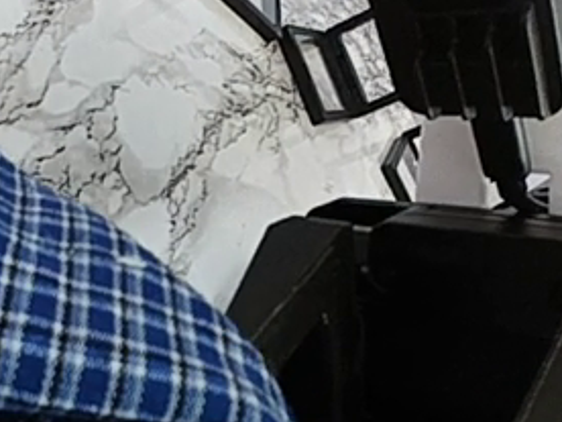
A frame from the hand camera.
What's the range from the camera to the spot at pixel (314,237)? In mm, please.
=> approx. 147 mm
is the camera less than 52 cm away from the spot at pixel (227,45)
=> yes
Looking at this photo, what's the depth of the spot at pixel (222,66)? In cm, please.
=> approx. 37.2 cm
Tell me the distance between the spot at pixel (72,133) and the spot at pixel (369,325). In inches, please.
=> approx. 6.1 in
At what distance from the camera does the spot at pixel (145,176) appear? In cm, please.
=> approx. 28.6 cm
